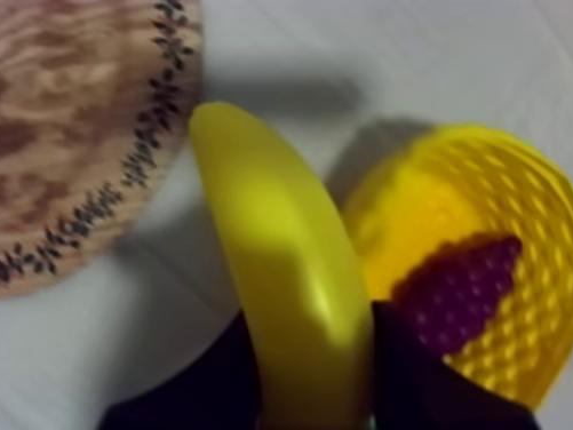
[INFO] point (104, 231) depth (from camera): 257 mm
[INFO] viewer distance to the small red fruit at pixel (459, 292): 270 mm
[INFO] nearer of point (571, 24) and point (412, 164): point (412, 164)
